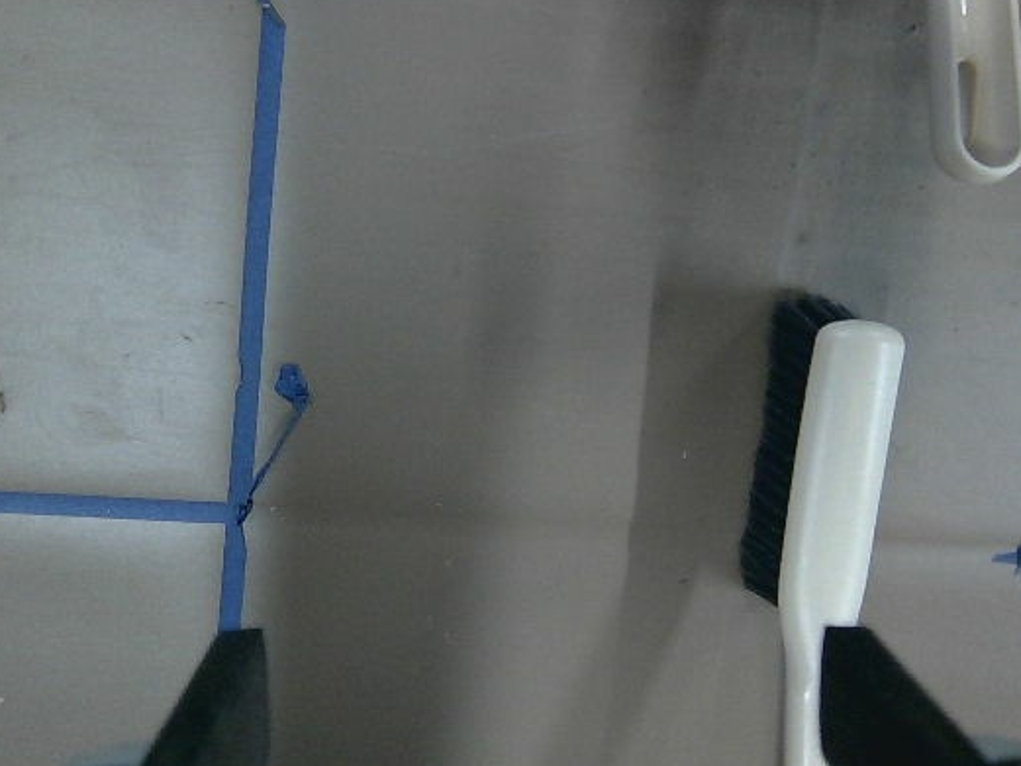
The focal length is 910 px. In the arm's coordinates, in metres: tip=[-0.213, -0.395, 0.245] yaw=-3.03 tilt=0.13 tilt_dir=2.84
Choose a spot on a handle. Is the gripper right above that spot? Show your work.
Handle: pixel (855, 367)
Going straight down, the gripper lands at: (439, 361)
Error right in the image ~ 0.166 m
Error up in the image ~ 0.003 m
Image right, in the arm's axes = (cos(yaw), sin(yaw)) = (cos(-3.03), sin(-3.03)) = (-0.994, -0.111)
Image up, in the arm's axes = (-sin(yaw), cos(yaw)) = (0.111, -0.994)
Move = error right * image right + error up * image up = 0.166 * (-0.994, -0.111) + 0.003 * (0.111, -0.994) = (-0.165, -0.021) m
Target = tip + move = (-0.213, -0.395) + (-0.165, -0.021) = (-0.378, -0.416) m
Distance to move = sqrt((-0.165)**2 + (-0.021)**2) = 0.166 m
Lined up (within 0.02 m)? 0.166 >= 0.02, so no
